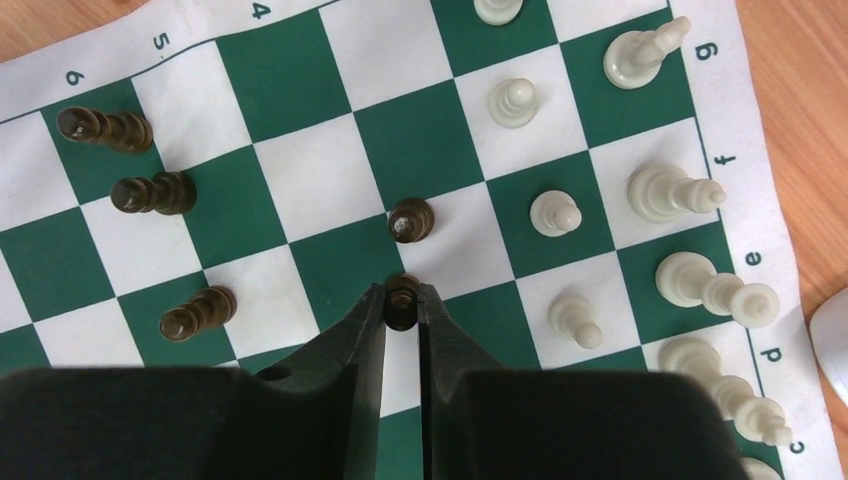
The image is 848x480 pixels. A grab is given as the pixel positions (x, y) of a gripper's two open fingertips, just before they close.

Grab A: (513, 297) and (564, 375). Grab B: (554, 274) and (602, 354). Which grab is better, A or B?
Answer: B

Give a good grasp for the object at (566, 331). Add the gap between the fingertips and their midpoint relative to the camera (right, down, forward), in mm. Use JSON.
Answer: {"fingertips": [[552, 277], [595, 357]], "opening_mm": 33, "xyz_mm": [54, 28, 151]}

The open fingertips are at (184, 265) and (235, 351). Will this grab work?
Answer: Yes

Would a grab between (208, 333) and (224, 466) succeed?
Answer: No

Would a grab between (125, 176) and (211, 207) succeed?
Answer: Yes

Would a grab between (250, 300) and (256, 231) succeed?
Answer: No

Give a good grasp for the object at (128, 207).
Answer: [[159, 227], [169, 157]]

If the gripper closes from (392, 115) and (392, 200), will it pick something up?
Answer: No

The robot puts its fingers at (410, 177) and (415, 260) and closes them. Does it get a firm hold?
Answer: Yes

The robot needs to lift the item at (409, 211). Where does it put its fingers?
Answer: [[361, 219], [464, 219]]

